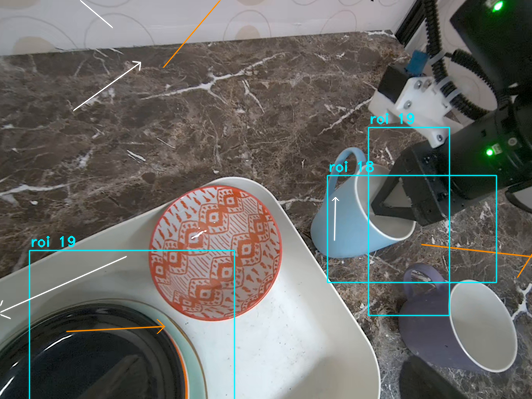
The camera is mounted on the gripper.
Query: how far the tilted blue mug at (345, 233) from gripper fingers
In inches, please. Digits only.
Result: 8
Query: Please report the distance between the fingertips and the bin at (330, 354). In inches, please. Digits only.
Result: 10
